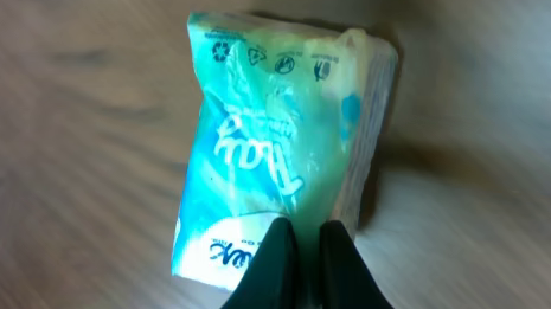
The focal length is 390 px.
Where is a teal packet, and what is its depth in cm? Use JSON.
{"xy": [294, 77], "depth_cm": 8.7}
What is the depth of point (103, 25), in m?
0.142
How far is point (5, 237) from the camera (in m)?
0.180
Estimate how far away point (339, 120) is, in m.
0.086
